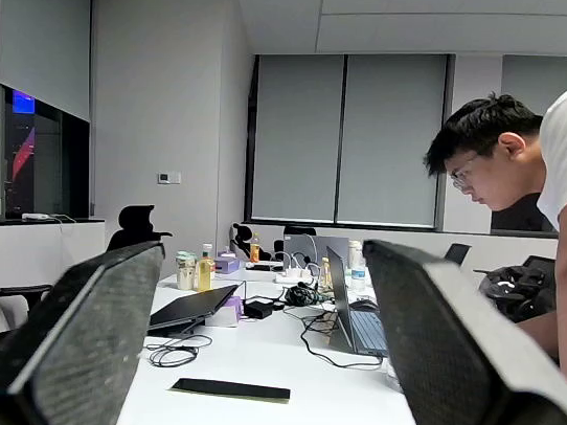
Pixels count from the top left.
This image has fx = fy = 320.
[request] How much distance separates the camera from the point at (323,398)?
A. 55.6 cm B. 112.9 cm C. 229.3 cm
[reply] A
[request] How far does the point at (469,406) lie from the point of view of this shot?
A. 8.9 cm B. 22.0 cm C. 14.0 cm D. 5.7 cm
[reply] D
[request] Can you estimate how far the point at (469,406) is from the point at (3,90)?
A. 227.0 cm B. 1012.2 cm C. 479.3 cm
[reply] A
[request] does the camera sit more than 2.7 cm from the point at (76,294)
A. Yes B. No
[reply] A
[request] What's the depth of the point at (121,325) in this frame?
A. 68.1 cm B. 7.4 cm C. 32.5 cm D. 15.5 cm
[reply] B
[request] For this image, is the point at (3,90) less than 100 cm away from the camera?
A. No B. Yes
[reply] A
